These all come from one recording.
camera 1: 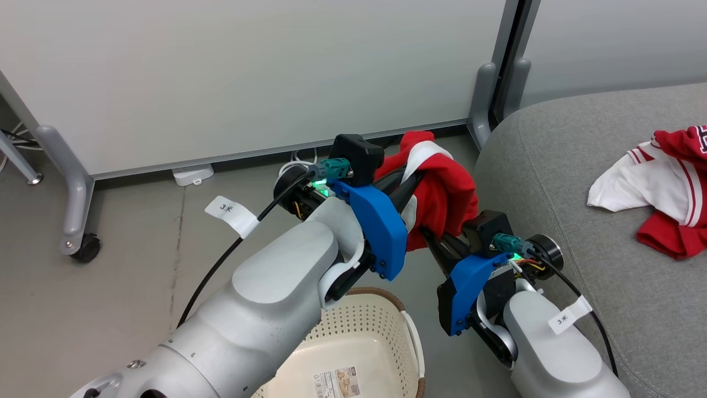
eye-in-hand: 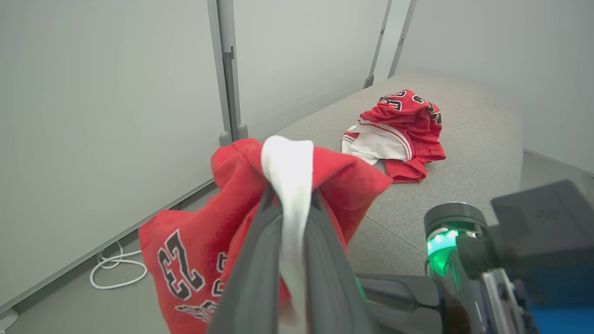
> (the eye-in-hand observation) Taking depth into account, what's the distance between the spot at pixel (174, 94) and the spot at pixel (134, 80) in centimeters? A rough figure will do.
It comes to 10 cm.
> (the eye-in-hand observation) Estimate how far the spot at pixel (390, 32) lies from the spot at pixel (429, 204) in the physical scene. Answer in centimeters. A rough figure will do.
121 cm
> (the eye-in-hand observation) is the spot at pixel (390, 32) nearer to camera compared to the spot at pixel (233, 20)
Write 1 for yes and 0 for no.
0
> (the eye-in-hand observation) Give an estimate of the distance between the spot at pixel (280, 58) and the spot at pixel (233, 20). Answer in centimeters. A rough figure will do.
I get 24 cm.
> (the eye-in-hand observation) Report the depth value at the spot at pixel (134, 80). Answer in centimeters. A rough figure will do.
Approximately 50 cm.
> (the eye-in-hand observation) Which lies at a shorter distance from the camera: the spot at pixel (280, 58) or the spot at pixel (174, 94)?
The closer one is the spot at pixel (174, 94).
